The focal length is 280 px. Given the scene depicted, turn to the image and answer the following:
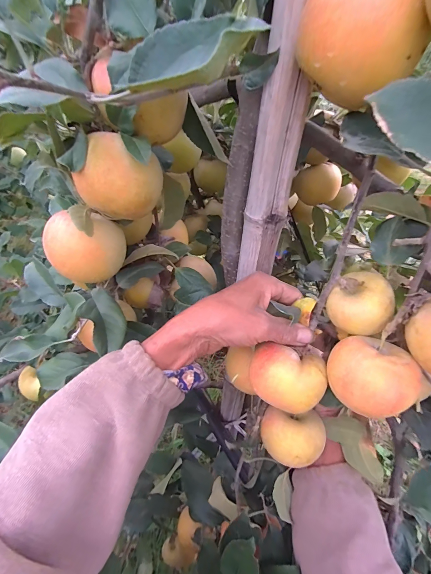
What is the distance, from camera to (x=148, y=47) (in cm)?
11.7

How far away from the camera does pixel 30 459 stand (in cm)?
20.5

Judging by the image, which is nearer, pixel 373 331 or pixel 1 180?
pixel 373 331

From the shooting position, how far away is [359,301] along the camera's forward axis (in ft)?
0.814

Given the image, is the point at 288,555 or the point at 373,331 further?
the point at 288,555

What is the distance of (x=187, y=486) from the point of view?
36.9cm

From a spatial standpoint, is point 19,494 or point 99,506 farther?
point 99,506

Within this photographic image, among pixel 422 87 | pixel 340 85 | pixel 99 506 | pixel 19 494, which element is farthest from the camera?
pixel 99 506

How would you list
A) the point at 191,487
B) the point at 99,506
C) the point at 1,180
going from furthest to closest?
the point at 1,180, the point at 191,487, the point at 99,506

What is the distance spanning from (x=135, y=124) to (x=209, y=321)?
16.9cm

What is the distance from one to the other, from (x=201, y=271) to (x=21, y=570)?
0.321 m

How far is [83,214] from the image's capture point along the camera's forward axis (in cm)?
24.3

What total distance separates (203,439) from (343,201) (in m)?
0.629

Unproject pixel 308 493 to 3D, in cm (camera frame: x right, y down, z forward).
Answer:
(10.6, 23.7, 32.7)

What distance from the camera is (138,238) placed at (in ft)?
1.157

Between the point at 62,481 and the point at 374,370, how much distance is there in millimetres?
247

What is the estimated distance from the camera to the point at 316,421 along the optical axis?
0.321 m

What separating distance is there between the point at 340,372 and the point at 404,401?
0.048 meters

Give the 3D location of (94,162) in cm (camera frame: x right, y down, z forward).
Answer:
(-9.2, -9.6, 21.8)

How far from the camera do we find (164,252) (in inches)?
12.31

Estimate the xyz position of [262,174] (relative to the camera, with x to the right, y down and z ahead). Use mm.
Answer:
(42, -100, 254)

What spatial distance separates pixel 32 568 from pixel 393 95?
34.6cm

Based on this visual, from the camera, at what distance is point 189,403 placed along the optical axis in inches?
15.54
